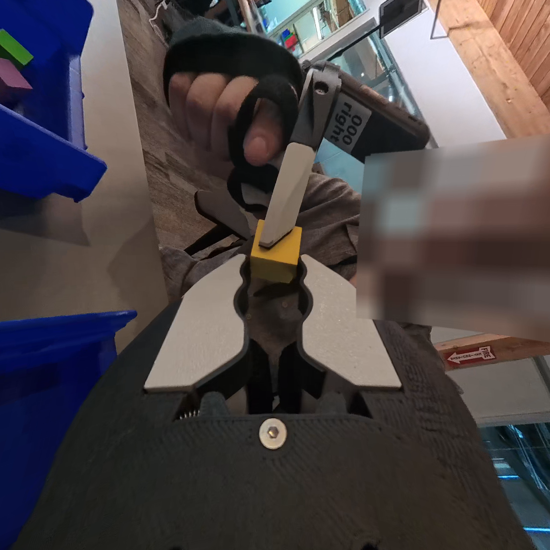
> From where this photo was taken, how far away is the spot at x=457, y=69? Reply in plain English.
Somewhere near 2951 millimetres.
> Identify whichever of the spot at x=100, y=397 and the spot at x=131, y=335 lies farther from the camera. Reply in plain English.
The spot at x=131, y=335 is further away.
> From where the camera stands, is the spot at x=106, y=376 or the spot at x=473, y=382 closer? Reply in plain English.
The spot at x=106, y=376 is in front.
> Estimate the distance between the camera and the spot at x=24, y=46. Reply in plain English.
It's roughly 259 millimetres from the lens.
